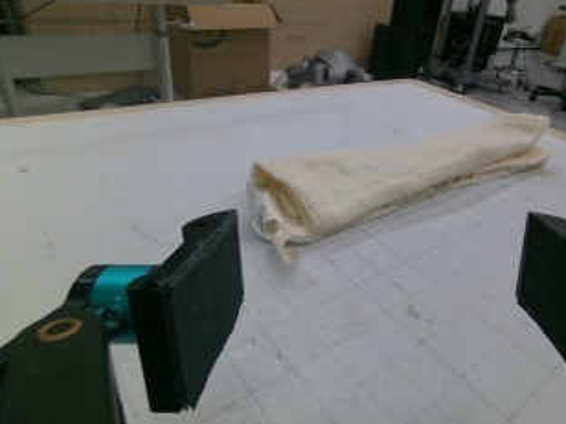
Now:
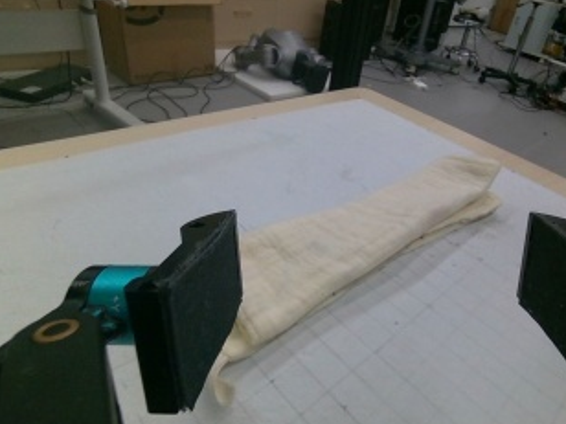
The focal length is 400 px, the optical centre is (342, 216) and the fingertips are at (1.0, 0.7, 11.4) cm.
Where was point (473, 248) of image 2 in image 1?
[521, 190]
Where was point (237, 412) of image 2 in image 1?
[300, 277]
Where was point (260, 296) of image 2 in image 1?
[321, 194]
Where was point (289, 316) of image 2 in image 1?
[347, 212]
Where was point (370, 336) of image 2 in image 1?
[421, 240]
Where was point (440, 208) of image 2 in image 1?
[488, 148]
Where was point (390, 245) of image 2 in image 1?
[440, 169]
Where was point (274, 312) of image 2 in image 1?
[334, 208]
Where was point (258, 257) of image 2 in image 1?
[318, 171]
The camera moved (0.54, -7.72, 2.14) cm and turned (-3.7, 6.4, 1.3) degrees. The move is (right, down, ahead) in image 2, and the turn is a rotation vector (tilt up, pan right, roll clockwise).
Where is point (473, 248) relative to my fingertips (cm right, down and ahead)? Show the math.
Match in image 1: (521, 190)
Lens distortion: small
Corrected for the turn = (521, 190) rotated by (3.7, -6.4, -1.3) degrees = (470, 162)
Shift in y = 162 - 248 = -86 px
Pixels from centre = 162 - 216 = -54 px
Depth = (focal length * move down - pixels from centre * move ahead) / shift = (400 * (-7.72) - (-54) * 2.14) / (-86) = (-3088 - (-115.56)) / (-86) = -2972.44 / (-86) = 34.6 cm
Right of the camera = (x - centre x) * depth / focal length = (473 - 342) * 34.6 / 400 = 11.3 cm
Down from the camera = (y - centre y) * depth / focal length = (248 - 216) * 34.6 / 400 = 2.8 cm
From the fingertips = (right, down, depth) - fingertips = (11.3, 2.8, 34.6) - (1.0, 0.7, 11.4) = (10.3, 2.1, 23.2) cm
If I closed now, would that point be between the fingertips? no
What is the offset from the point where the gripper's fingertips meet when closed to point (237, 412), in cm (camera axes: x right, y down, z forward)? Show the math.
Match in image 1: (300, 277)
Lens distortion: small
Corrected for the turn = (300, 277) rotated by (3.7, -6.4, -1.3) degrees = (256, 253)
Shift in y = 253 - 412 = -159 px
Pixels from centre = 253 - 216 = 37 px
Depth = (focal length * move down - pixels from centre * move ahead) / shift = (400 * (-7.72) - 37 * 2.14) / (-159) = (-3088 - 79.18) / (-159) = -3167.18 / (-159) = 19.9 cm
Right of the camera = (x - centre x) * depth / focal length = (237 - 342) * 19.9 / 400 = -5.2 cm
Down from the camera = (y - centre y) * depth / focal length = (412 - 216) * 19.9 / 400 = 9.8 cm
From the fingertips = (right, down, depth) - fingertips = (-5.2, 9.8, 19.9) - (1.0, 0.7, 11.4) = (-6.2, 9.1, 8.5) cm
If I closed now, would that point be between the fingertips? no
